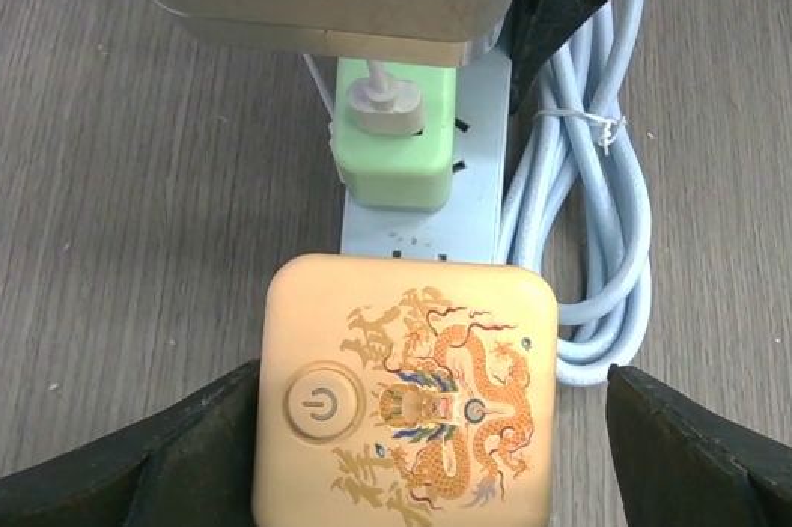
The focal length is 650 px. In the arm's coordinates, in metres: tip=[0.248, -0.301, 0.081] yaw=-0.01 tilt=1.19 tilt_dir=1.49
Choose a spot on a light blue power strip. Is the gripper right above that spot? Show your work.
Light blue power strip: pixel (482, 130)
Spot straight below the gripper: (442, 377)
Gap right in the picture ≈ 0.011 m
Gap up in the picture ≈ 0.068 m
Picture right, in the arm's axes = (cos(yaw), sin(yaw)) = (cos(-0.01), sin(-0.01)) = (1.000, -0.010)
Picture up, in the arm's axes = (-sin(yaw), cos(yaw)) = (0.010, 1.000)
Move = gap right * picture right + gap up * picture up = 0.011 * (1.000, -0.010) + 0.068 * (0.010, 1.000) = (0.012, 0.068) m
Target = tip + move = (0.248, -0.301) + (0.012, 0.068) = (0.260, -0.233) m
Length of the move = sqrt(0.012^2 + 0.068^2) = 0.069 m
Lined up (within 0.02 m)? 0.069 >= 0.02, so no
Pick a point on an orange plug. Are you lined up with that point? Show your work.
Orange plug: pixel (405, 404)
Spot straight below the gripper: (442, 377)
Gap right in the picture ≈ -0.011 m
Gap up in the picture ≈ -0.012 m
Picture right, in the arm's axes = (cos(yaw), sin(yaw)) = (cos(-0.01), sin(-0.01)) = (1.000, -0.010)
Picture up, in the arm's axes = (-sin(yaw), cos(yaw)) = (0.010, 1.000)
Move = gap right * picture right + gap up * picture up = -0.011 * (1.000, -0.010) + (-0.012) * (0.010, 1.000) = (-0.011, -0.012) m
Target = tip + move = (0.248, -0.301) + (-0.011, -0.012) = (0.237, -0.313) m
Length of the move = sqrt((-0.011)^2 + (-0.012)^2) = 0.016 m
Lined up (within 0.02 m)? 0.016 < 0.02, so yes
